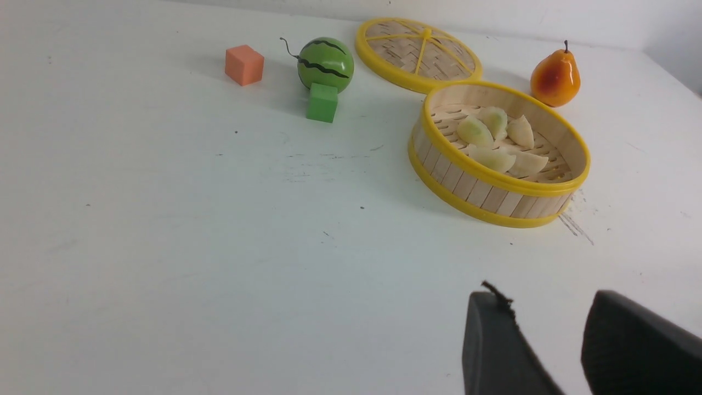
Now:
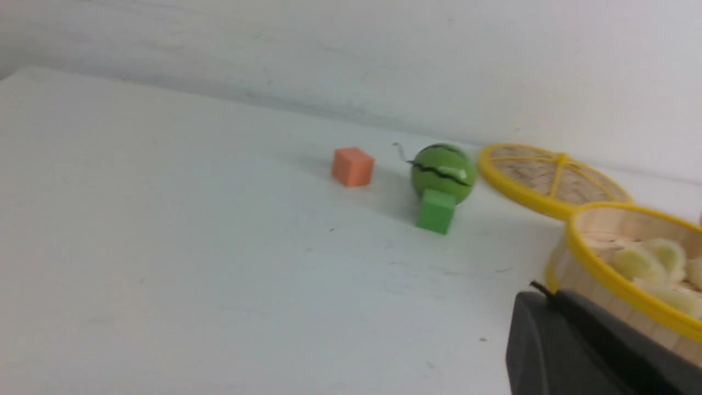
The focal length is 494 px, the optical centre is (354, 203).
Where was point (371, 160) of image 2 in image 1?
[260, 58]
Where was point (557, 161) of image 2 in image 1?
[422, 37]
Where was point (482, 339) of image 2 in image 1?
[361, 207]
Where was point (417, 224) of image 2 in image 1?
[307, 115]
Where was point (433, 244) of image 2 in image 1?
[322, 133]
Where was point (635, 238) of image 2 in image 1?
[476, 105]
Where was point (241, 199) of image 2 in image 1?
[150, 113]
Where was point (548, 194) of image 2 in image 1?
[413, 72]
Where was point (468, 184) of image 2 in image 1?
[347, 75]
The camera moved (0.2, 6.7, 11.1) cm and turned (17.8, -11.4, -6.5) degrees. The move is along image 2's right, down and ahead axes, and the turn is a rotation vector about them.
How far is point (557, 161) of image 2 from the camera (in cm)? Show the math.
Same point in image 1: (422, 37)
Lens distortion: small
With the camera's turn undone = (422, 37) rotated by (-17.8, 11.4, 6.5) degrees = (531, 207)
Parallax in y = 207 - 161 = 46 px
Pixels from centre = 207 - 203 = 4 px
Depth = (focal length × move down - pixels from centre × move ahead) / parallax = (494 × 6.7 - 4 × 11.1) / 46 = (3309.8 - 44.4) / 46 = 3265.4 / 46 = 71.0 cm
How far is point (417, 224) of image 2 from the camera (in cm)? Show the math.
Same point in image 1: (307, 115)
Lens distortion: small
With the camera's turn undone = (307, 115) rotated by (-17.8, 11.4, 6.5) degrees = (408, 271)
Parallax in y = 271 - 224 = 47 px
Pixels from centre = 271 - 203 = 68 px
Depth = (focal length × move down - pixels from centre × move ahead) / parallax = (494 × 6.7 - 68 × 11.1) / 47 = (3309.8 - 754.8) / 47 = 2555 / 47 = 54.4 cm
